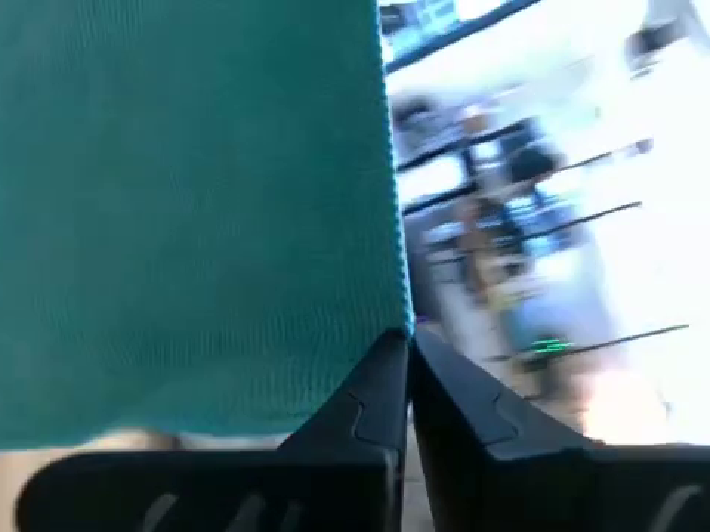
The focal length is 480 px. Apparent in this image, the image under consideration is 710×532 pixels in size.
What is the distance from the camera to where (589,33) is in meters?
3.144

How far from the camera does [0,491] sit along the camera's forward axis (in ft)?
0.904

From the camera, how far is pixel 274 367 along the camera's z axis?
0.123 m

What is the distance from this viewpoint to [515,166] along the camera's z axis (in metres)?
3.181

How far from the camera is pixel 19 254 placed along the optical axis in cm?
14.4

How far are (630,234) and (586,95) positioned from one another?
0.959 m

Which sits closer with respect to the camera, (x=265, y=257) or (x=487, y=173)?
(x=265, y=257)

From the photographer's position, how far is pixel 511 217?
3.135 m

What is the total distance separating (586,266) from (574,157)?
2.370 ft

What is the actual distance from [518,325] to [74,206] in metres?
3.173

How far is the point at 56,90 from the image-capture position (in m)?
0.146

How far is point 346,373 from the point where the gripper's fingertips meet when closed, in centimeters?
1.8

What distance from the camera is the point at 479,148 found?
3231 millimetres

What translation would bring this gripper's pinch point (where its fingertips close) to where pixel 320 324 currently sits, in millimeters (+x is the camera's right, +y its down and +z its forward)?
(-20, -4, 12)

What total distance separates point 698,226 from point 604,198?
567mm

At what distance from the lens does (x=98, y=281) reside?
0.448ft

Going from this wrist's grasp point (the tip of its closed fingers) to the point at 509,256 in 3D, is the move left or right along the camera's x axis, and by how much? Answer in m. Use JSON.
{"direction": "right", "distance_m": 1.001}

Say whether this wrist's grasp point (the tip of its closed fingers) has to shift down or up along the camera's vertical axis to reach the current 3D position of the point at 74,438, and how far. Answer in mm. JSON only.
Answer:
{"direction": "down", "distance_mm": 30}

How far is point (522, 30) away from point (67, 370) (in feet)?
12.227

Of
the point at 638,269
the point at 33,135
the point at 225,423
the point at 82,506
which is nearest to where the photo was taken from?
the point at 82,506

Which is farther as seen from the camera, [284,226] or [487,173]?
[487,173]

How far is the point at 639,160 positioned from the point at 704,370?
1.345m

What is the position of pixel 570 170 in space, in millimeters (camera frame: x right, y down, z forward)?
(1409, -624, 3113)

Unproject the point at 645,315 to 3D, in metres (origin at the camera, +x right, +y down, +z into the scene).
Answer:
(1.802, 0.307, 2.932)

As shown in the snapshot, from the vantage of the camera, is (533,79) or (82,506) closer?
(82,506)

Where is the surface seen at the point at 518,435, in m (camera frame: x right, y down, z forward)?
(0.021, 0.021, 0.060)

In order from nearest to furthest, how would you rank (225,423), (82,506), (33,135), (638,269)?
(82,506)
(225,423)
(33,135)
(638,269)
